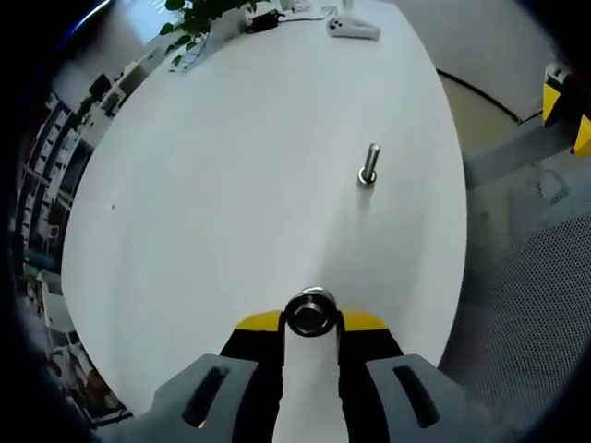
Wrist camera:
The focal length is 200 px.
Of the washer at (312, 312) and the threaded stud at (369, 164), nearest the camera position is the washer.
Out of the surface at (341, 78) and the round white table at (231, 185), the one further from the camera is the surface at (341, 78).
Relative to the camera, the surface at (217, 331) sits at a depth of 0.177 m.
